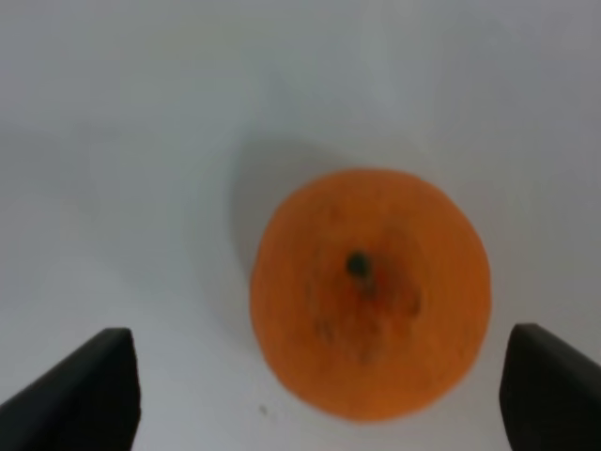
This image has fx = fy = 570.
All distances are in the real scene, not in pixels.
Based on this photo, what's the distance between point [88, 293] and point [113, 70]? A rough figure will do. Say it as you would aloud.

eighty-eight millimetres

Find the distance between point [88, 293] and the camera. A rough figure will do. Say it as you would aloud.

two hundred eighteen millimetres

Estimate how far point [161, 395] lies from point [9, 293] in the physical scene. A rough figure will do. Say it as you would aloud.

seventy millimetres

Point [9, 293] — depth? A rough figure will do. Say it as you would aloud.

two hundred nineteen millimetres

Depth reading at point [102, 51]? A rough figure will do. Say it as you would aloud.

two hundred thirty millimetres

